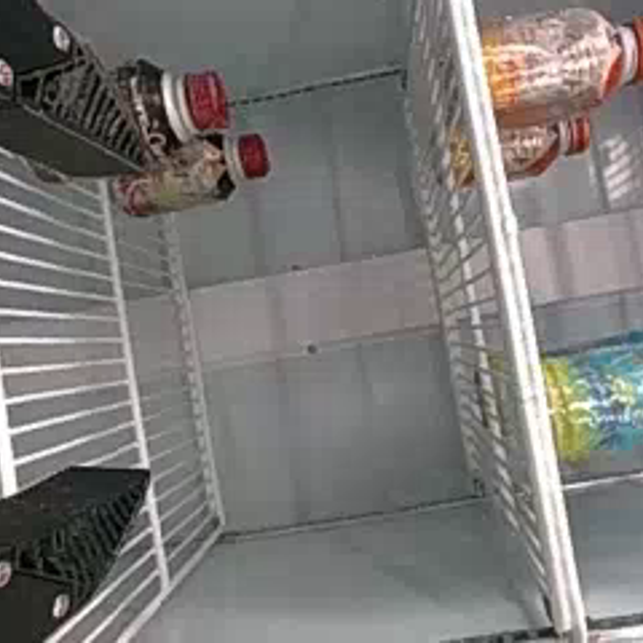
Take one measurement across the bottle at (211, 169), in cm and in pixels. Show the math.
Real span ≈ 13.1 cm
Edges: (119, 200), (267, 151)
Span in pixels = √((267 − 119)² + (200 − 151)²) = 156 px
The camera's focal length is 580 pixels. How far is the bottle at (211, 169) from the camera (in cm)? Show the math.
Depth = focal length × real span / span in pixels = 580 × 13.1 / 156 = 48.7 cm
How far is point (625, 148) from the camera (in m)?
0.643
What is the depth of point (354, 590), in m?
0.439
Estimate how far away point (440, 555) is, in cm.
47.8
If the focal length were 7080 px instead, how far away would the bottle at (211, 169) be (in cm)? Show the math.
Depth = focal length × real span / span in pixels = 7080 × 13.1 / 156 = 594.5 cm
